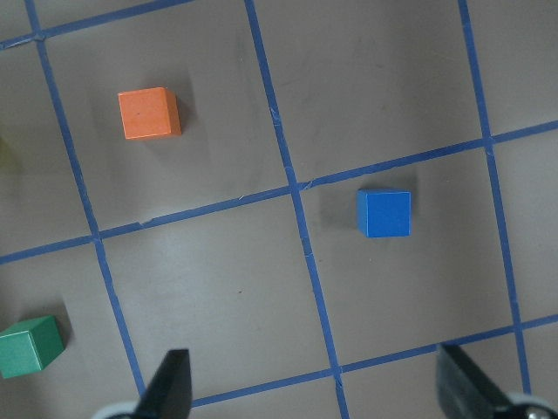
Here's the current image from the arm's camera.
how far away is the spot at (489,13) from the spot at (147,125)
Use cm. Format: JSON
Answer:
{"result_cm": 40.4}
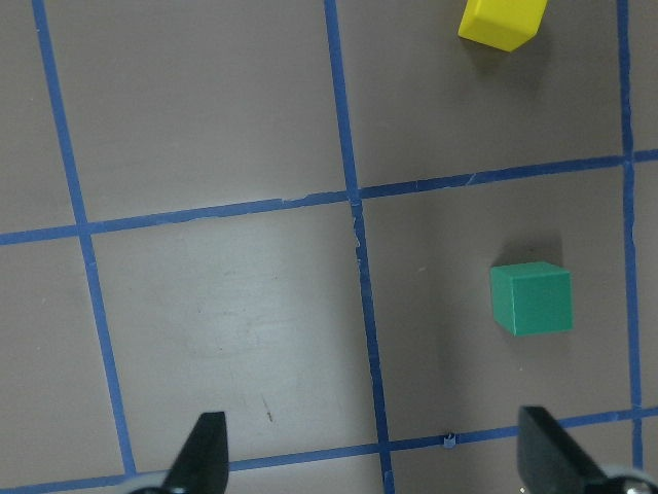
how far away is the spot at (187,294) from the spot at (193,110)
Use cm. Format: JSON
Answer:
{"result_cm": 16.1}
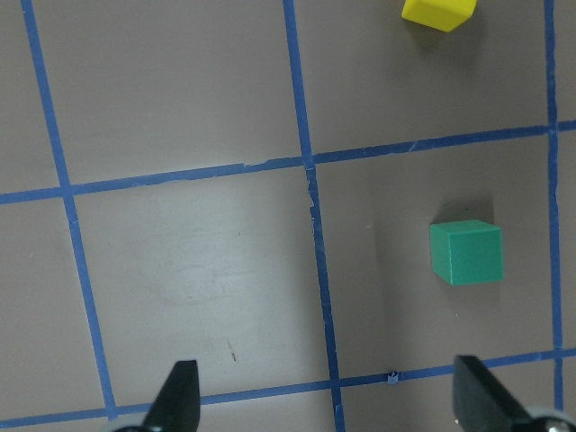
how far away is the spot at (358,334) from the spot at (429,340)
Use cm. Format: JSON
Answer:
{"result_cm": 7.6}
